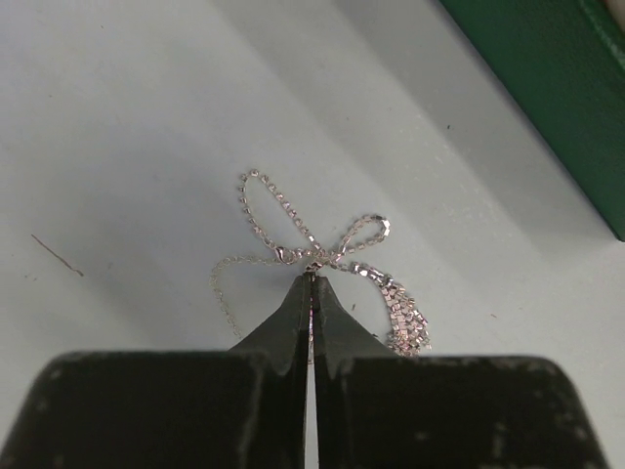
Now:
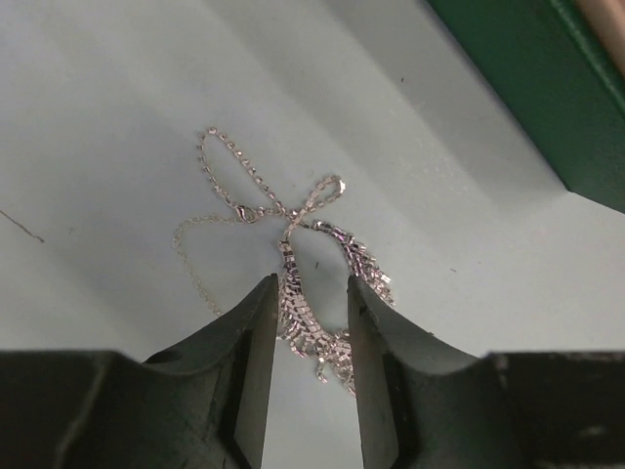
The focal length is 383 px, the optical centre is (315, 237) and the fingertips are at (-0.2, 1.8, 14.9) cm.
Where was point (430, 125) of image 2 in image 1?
[475, 172]
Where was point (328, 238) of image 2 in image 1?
[366, 281]
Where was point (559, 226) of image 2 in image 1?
[606, 275]
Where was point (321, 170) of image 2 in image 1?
[362, 212]
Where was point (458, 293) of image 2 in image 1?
[497, 338]
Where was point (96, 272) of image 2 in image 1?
[132, 306]
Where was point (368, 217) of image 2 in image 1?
[408, 260]
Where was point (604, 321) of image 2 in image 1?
out of view
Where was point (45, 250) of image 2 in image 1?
[84, 283]
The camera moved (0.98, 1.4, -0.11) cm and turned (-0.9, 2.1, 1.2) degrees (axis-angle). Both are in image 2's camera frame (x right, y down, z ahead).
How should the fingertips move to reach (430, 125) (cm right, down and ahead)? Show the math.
Same point in image 1: (475, 172)
Lens distortion: small
With the camera's turn undone = (475, 172) rotated by (0.9, -2.1, -1.2) degrees = (458, 164)
Shift in y = 164 − 125 = 39 px
Pixels from centre = 164 − 237 = -73 px
Depth = (focal length × move down − pixels from centre × move ahead) ÷ shift = (383 × 1.4 − (-73) × (-0.11)) ÷ 39 = (536.2 − 8.03) ÷ 39 = 528.17 ÷ 39 = 13.5 cm
Right of the camera = (x − centre x) × depth ÷ focal length = (430 − 315) × 13.5 ÷ 383 = 4.1 cm
Down from the camera = (y − centre y) × depth ÷ focal length = (125 − 237) × 13.5 ÷ 383 = -3.9 cm
Offset = (right, down, depth) − fingertips = (4.1, -3.9, 13.5) − (-0.2, 1.8, 14.9) = (4.3, -5.7, -1.4) cm
Between the fingers? no
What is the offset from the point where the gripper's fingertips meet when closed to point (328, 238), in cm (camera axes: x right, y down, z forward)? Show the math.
Same point in image 1: (366, 281)
Lens distortion: small
With the camera's turn undone = (366, 281) rotated by (0.9, -2.1, -1.2) degrees = (353, 274)
Shift in y = 274 − 238 = 36 px
Pixels from centre = 274 − 237 = 37 px
Depth = (focal length × move down − pixels from centre × move ahead) ÷ shift = (383 × 1.4 − 37 × (-0.11)) ÷ 36 = (536.2 − (-4.07)) ÷ 36 = 540.27 ÷ 36 = 15.0 cm
Right of the camera = (x − centre x) × depth ÷ focal length = (328 − 315) × 15.0 ÷ 383 = 0.5 cm
Down from the camera = (y − centre y) × depth ÷ focal length = (238 − 237) × 15.0 ÷ 383 = 0.0 cm
Offset = (right, down, depth) − fingertips = (0.5, 0.0, 15.0) − (-0.2, 1.8, 14.9) = (0.7, -1.8, 0.1) cm
Between the fingers? maybe
